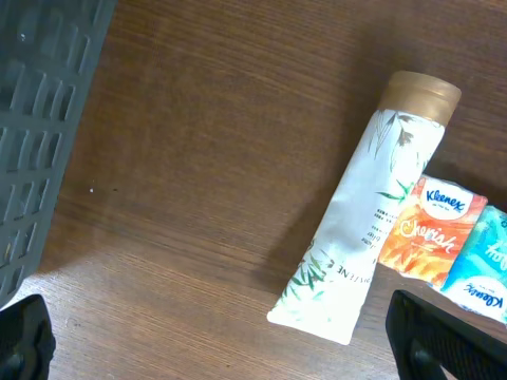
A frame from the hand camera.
Estimate the straight-line distance from the gripper tips to the packet at (438,216). From the fingertips, the distance to the packet at (438,216) comes to 0.228m.
